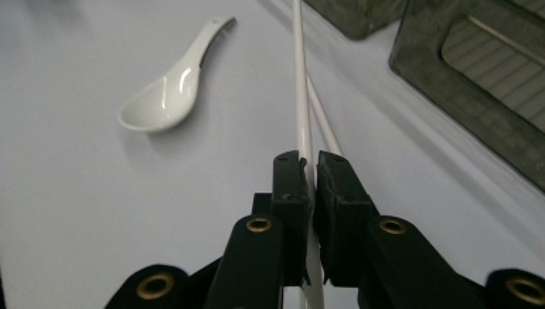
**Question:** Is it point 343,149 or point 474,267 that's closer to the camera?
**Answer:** Point 474,267.

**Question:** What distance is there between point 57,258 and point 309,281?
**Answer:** 152 mm.

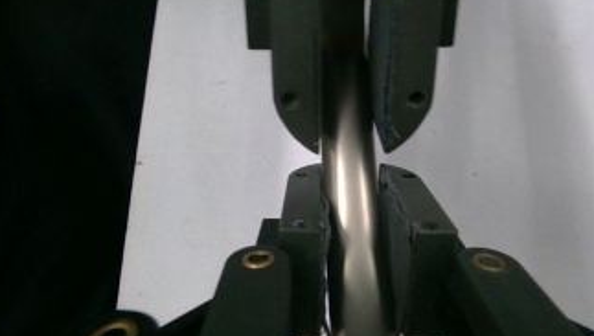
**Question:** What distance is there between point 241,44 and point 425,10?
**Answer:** 123 mm.

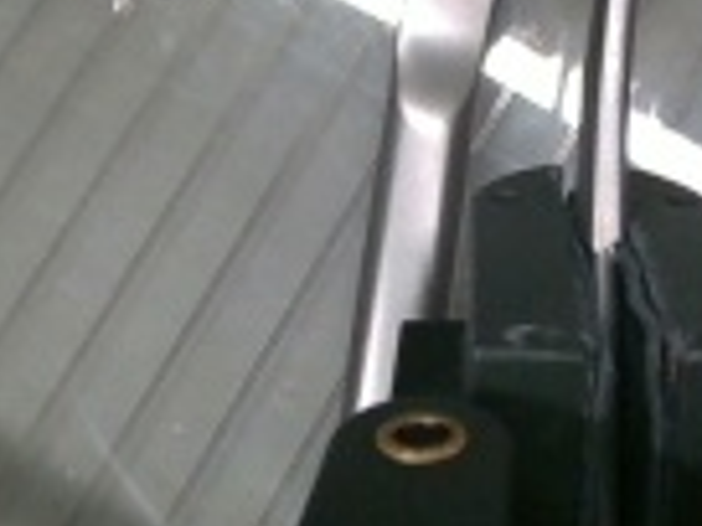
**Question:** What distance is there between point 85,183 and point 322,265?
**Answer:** 33 mm.

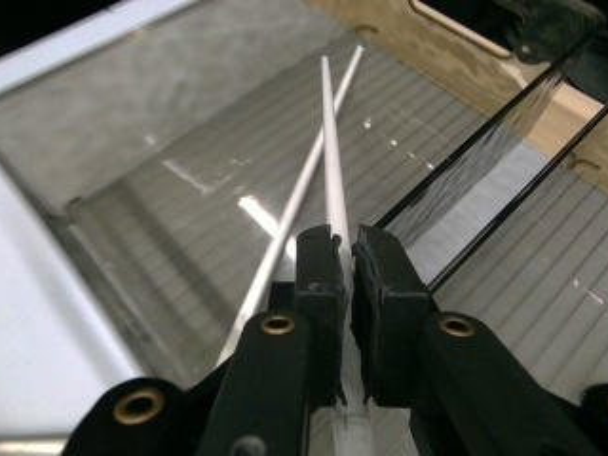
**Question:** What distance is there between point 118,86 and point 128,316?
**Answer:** 118 mm.

